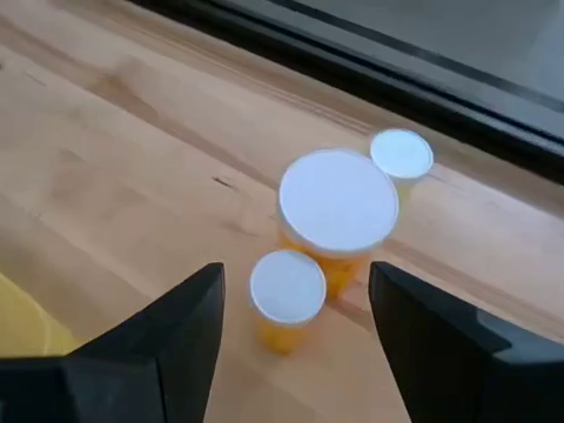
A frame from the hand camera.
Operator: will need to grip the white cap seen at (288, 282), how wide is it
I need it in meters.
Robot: 0.026 meters
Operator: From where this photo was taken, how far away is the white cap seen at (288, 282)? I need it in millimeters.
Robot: 131 millimeters
